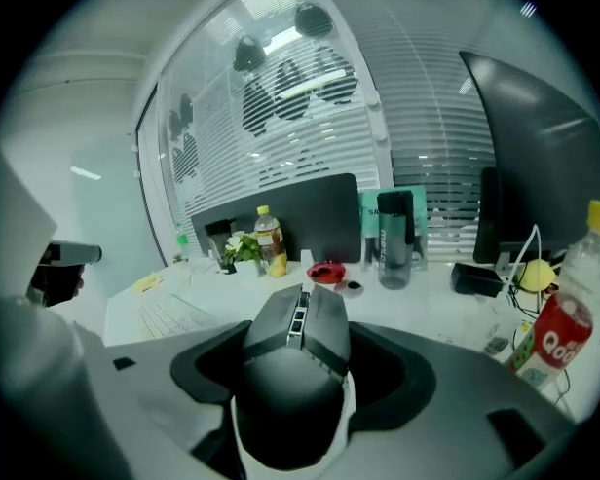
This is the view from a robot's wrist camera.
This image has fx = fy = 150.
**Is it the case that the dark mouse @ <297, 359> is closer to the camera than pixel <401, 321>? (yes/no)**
Yes

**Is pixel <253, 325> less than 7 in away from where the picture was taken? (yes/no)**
Yes

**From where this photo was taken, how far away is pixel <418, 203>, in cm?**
Roughly 27.1 cm.

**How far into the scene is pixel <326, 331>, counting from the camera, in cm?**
8.0 cm or so.

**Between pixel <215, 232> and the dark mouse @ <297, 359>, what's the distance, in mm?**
Straight line: 477 mm.

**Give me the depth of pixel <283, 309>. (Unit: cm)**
That's 9.7 cm.

